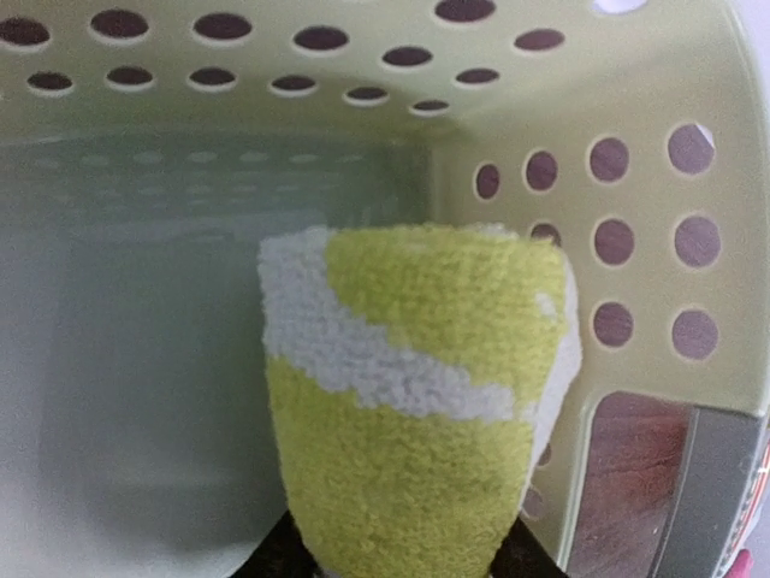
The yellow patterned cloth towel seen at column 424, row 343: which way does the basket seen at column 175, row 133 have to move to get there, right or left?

Right

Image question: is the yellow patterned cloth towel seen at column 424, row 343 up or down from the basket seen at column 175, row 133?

Down

